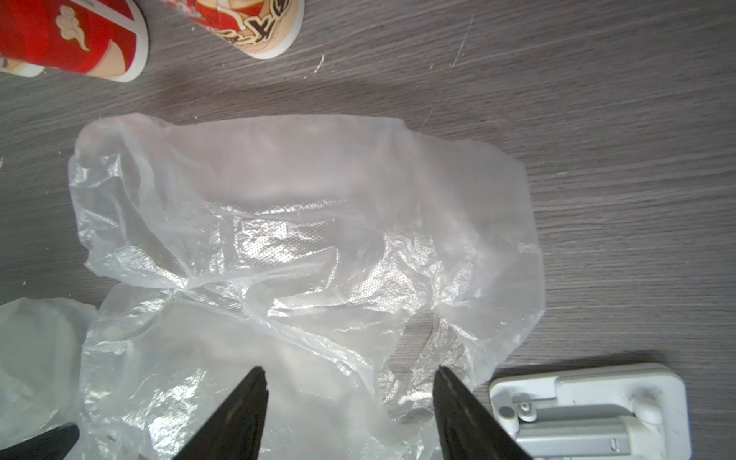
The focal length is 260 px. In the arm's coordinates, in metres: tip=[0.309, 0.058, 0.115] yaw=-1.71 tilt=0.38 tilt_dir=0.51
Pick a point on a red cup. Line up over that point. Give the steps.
Red cup: pixel (88, 37)
Spot straight below the gripper: (387, 280)
Offset right in the image ≈ -0.193 m
Offset up in the image ≈ 0.153 m
Image right, in the arm's axes = (cos(yaw), sin(yaw)) = (cos(-1.71), sin(-1.71)) = (-0.139, -0.990)
Image up, in the arm's axes = (-sin(yaw), cos(yaw)) = (0.990, -0.139)
Move = offset right × image right + offset up × image up = -0.193 × (-0.139, -0.990) + 0.153 × (0.990, -0.139) = (0.178, 0.170) m
New position = tip + move = (0.309, 0.058) + (0.178, 0.170) = (0.487, 0.228) m
Length of the move = √(0.178² + 0.170²) = 0.246 m
Lined up already (within 0.02 m)? 0.246 ≥ 0.02, so no
